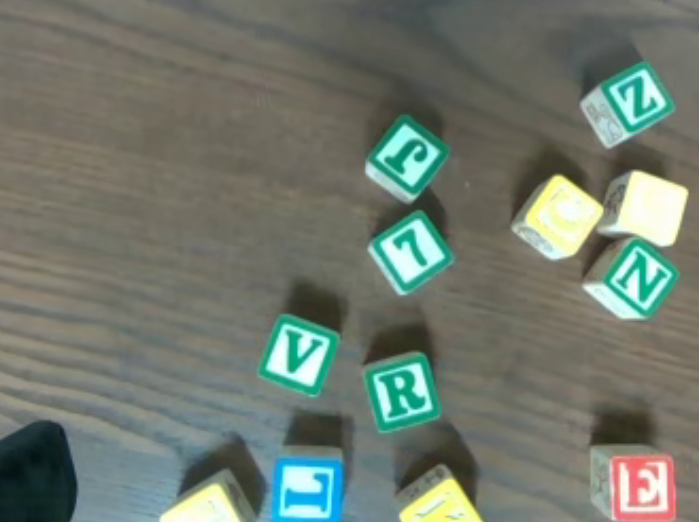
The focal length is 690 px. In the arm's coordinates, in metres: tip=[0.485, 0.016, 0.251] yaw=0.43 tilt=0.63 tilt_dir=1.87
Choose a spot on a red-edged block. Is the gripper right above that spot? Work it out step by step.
Red-edged block: at (629, 467)
Spot straight below the gripper: (344, 372)
Gap right in the picture ≈ 0.133 m
Gap up in the picture ≈ -0.042 m
Picture right, in the arm's axes = (cos(yaw), sin(yaw)) = (cos(0.43), sin(0.43)) = (0.909, 0.417)
Picture up, in the arm's axes = (-sin(yaw), cos(yaw)) = (-0.417, 0.909)
Move = gap right × picture right + gap up × picture up = 0.133 × (0.909, 0.417) + (-0.042) × (-0.417, 0.909) = (0.138, 0.017) m
New position = tip + move = (0.485, 0.016) + (0.138, 0.017) = (0.623, 0.033) m
Length of the move = √(0.138² + 0.017²) = 0.139 m
Lined up (within 0.02 m)? 0.139 ≥ 0.02, so no
